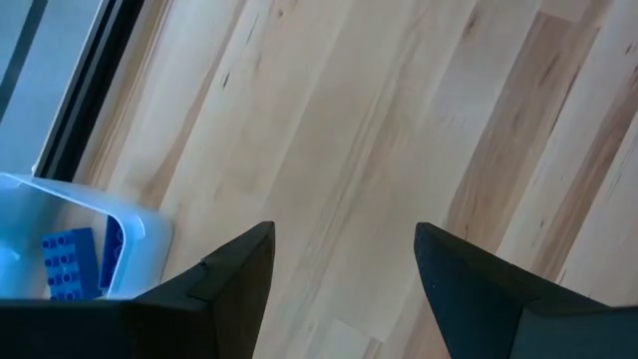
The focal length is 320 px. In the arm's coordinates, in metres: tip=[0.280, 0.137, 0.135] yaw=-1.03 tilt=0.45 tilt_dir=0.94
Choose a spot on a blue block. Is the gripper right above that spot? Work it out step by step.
Blue block: at (67, 245)
Where the gripper would land: (370, 219)
Error right in the image ≈ -0.260 m
Error up in the image ≈ -0.023 m
Image right, in the arm's axes = (cos(yaw), sin(yaw)) = (cos(-1.03), sin(-1.03)) = (0.515, -0.857)
Image up, in the arm's axes = (-sin(yaw), cos(yaw)) = (0.857, 0.515)
Move = error right × image right + error up × image up = -0.260 × (0.515, -0.857) + (-0.023) × (0.857, 0.515) = (-0.154, 0.211) m
New position = tip + move = (0.280, 0.137) + (-0.154, 0.211) = (0.126, 0.348) m
Distance to move = √((-0.154)² + 0.211²) = 0.261 m
Lined up (within 0.02 m)? 0.261 ≥ 0.02, so no
